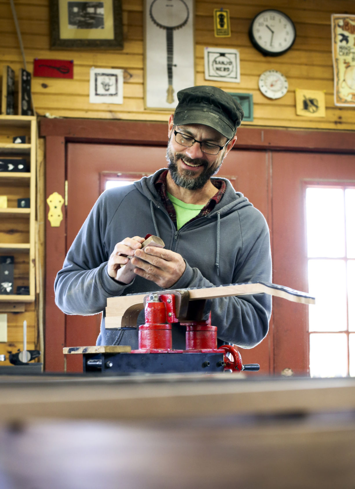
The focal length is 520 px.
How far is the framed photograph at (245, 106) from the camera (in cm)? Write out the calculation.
Endpoints: (243, 93), (243, 120)
True size ~ 18.1 cm
Size in pixels = 120 - 93 = 27 px
Distance = focal length * true size / size in pixels = 520 * 18.1 / 27 = 348.6 cm
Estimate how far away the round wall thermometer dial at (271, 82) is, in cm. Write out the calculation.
Endpoints: (258, 84), (288, 84)
True size ~ 20.1 cm
Size in pixels = 288 - 258 = 30 px
Distance = focal length * true size / size in pixels = 520 * 20.1 / 30 = 348.4 cm
